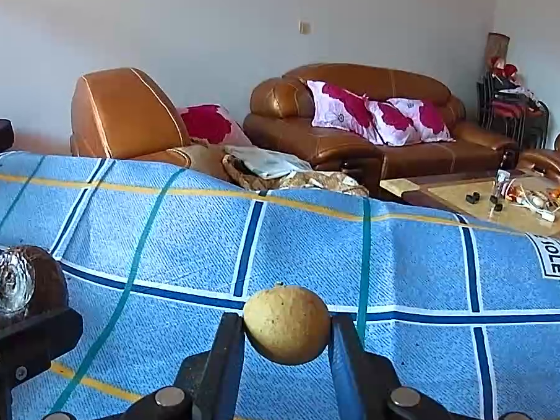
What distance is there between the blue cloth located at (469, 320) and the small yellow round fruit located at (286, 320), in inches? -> 6.4 inches
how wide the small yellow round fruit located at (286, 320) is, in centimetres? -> 2.6 centimetres
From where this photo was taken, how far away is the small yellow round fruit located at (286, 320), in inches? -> 4.3 inches
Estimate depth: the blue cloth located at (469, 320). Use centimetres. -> 21.6 centimetres
